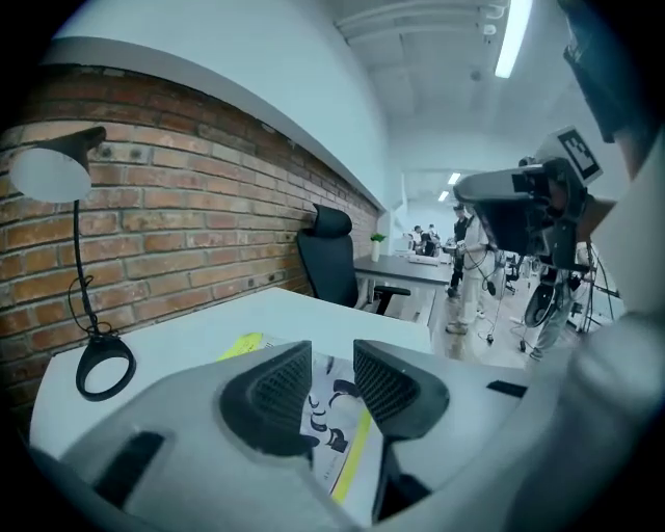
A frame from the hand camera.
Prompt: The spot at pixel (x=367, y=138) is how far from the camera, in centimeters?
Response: 118.7 cm

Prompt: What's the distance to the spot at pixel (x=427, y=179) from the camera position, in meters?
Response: 3.541 m

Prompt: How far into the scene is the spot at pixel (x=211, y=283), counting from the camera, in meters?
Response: 0.441 m

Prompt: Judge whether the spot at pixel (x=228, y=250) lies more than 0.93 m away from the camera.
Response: no

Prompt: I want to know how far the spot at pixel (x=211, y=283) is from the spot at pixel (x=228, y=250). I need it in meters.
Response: 0.123 m

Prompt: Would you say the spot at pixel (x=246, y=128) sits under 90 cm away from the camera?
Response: yes

